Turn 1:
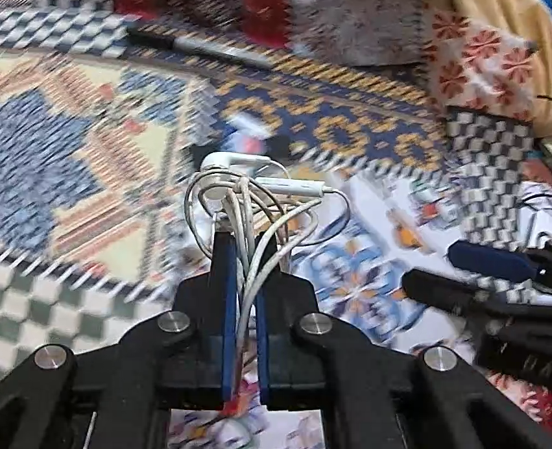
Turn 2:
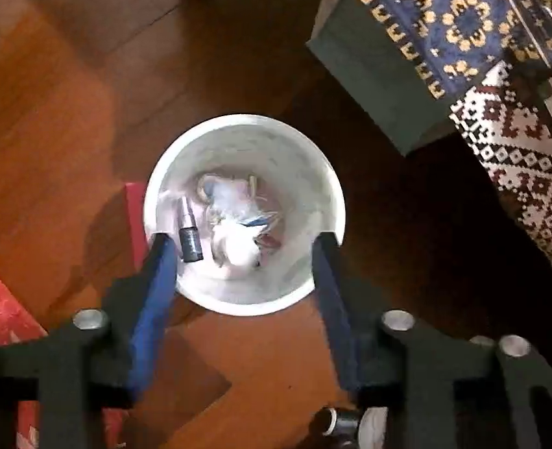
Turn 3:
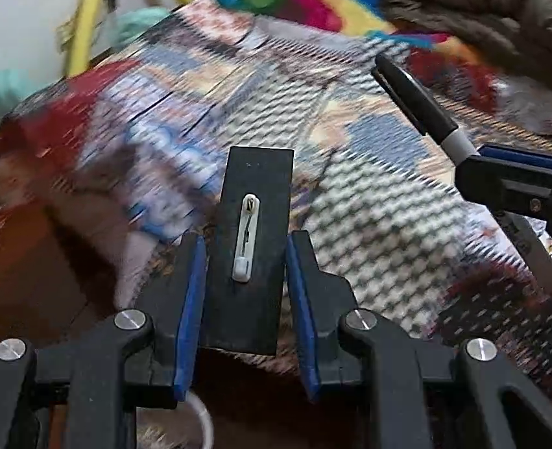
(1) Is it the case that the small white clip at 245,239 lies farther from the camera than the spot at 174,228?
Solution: no
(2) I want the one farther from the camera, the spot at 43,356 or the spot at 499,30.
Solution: the spot at 499,30
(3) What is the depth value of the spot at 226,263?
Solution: 5.0 inches
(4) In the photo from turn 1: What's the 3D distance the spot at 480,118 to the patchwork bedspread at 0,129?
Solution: 18.0 inches
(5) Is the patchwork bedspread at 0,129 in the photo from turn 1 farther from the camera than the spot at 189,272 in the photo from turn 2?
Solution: no
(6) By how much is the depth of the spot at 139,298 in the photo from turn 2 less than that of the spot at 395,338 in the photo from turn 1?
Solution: 5.6 inches
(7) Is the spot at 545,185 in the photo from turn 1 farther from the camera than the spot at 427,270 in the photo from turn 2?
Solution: no
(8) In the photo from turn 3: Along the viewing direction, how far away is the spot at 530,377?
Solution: 17.0 inches
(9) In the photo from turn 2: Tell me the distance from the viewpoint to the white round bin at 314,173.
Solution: 15.5 inches
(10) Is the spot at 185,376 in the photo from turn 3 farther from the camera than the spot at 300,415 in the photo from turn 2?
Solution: no
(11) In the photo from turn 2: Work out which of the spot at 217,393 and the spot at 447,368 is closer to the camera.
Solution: the spot at 447,368
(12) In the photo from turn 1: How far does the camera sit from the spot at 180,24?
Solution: 15.5 inches
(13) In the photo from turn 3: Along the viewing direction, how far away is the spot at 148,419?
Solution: 26.3 inches
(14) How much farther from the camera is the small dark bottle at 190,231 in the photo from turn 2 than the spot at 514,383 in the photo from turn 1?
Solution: 7.7 inches
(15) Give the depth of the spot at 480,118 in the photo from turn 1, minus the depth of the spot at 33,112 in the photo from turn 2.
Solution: -3.9 inches
